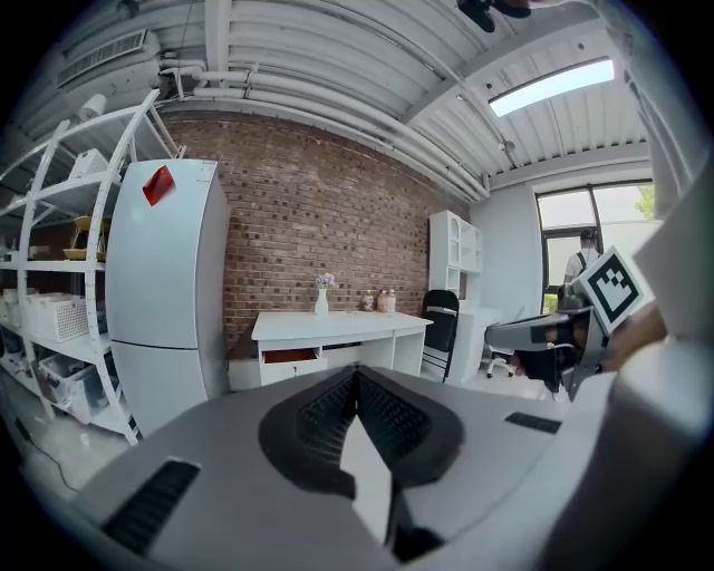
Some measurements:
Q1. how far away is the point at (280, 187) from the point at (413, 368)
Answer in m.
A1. About 1.88 metres, straight-line.

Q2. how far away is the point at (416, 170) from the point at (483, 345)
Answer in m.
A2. About 2.40 metres, straight-line.

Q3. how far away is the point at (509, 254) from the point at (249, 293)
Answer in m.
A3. About 3.36 metres, straight-line.

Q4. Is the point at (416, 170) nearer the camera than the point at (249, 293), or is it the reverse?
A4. The point at (249, 293), by the look of it.

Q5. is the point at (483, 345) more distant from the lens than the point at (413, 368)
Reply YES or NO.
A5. YES.

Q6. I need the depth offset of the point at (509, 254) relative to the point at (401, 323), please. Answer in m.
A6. The point at (509, 254) is farther by 0.93 metres.

